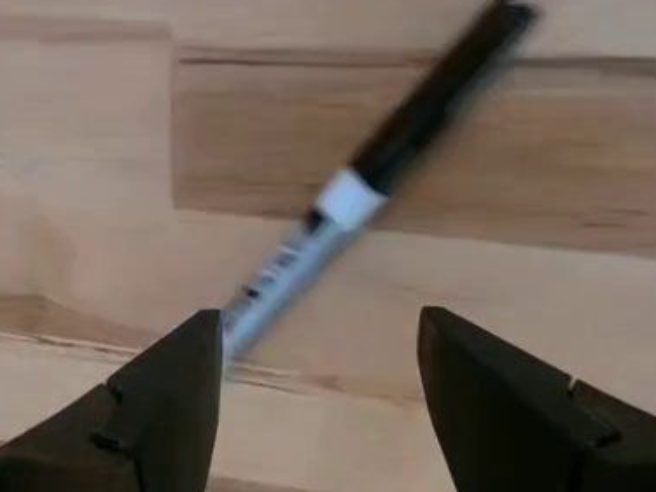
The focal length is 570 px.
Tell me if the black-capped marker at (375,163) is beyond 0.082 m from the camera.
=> yes
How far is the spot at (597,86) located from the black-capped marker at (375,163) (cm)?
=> Around 4.9 cm, point to point.
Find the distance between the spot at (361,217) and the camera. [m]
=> 0.140 m, roughly.
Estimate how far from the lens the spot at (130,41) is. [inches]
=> Depth: 5.0 in.
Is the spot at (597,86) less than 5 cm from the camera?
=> no
